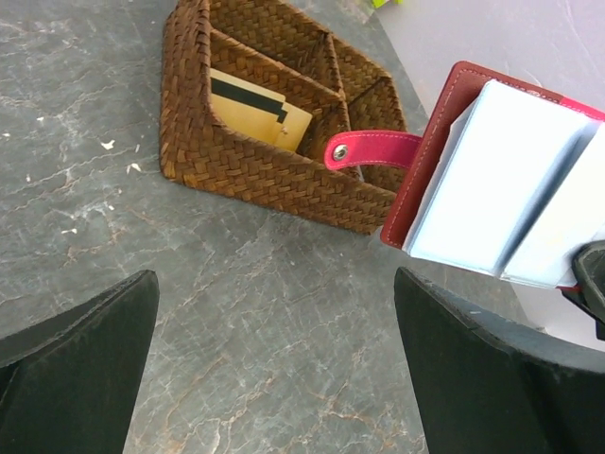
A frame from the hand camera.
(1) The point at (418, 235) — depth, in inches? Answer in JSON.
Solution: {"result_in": 8.9}
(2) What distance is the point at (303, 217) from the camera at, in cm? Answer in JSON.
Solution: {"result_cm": 40.8}
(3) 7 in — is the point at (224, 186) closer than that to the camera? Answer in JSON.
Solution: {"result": false}
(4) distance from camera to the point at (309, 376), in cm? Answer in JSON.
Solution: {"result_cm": 34.1}
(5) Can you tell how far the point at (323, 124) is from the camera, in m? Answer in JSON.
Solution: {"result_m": 0.415}
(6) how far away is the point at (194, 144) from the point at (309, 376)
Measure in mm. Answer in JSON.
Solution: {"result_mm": 209}
